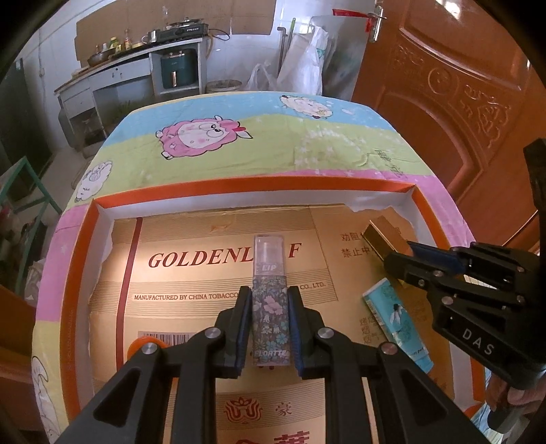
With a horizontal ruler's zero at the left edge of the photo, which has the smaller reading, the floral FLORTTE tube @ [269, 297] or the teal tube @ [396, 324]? The floral FLORTTE tube.
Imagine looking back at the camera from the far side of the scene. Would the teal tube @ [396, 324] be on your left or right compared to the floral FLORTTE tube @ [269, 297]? Left.
